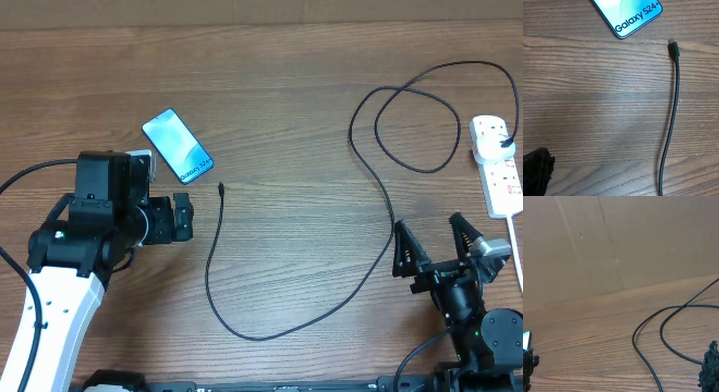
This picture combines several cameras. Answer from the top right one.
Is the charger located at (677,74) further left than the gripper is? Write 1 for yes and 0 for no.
0

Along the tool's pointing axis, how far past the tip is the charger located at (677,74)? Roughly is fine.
168 millimetres

